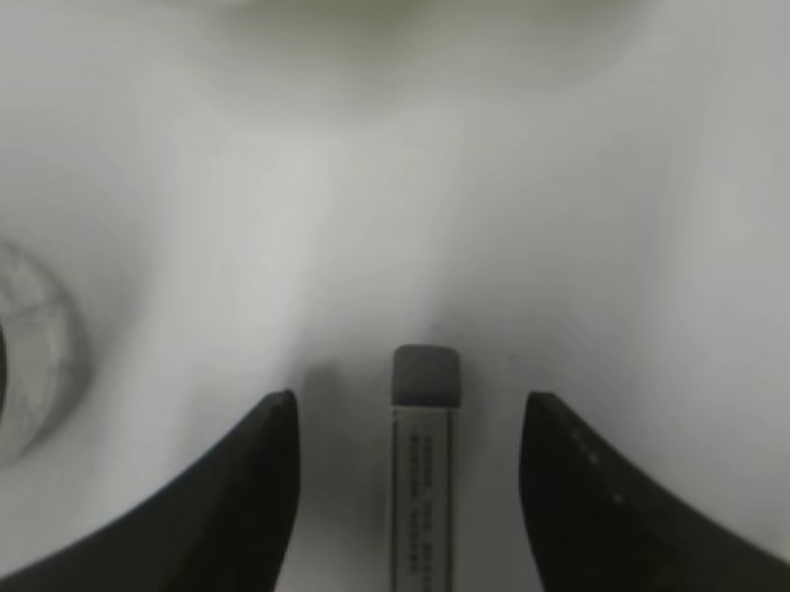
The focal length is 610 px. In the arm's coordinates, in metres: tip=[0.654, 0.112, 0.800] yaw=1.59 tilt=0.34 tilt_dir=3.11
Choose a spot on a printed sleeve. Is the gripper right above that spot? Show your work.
Printed sleeve: at (425, 476)
Going straight down, the gripper lands at: (406, 437)
Gap right in the image ≈ 0.004 m
Gap up in the image ≈ -0.008 m
Image right, in the arm's axes = (cos(yaw), sin(yaw)) = (cos(1.59), sin(1.59)) = (-0.019, 1.000)
Image up, in the arm's axes = (-sin(yaw), cos(yaw)) = (-1.000, -0.019)
Move = gap right × image right + gap up × image up = 0.004 × (-0.019, 1.000) + (-0.008) × (-1.000, -0.019) = (0.008, 0.004) m
Goal = tip + move = (0.654, 0.112) + (0.008, 0.004) = (0.662, 0.116) m
Distance to move = √(0.008² + 0.004²) = 0.009 m
Lined up (within 0.02 m)? 0.009 < 0.02, so yes
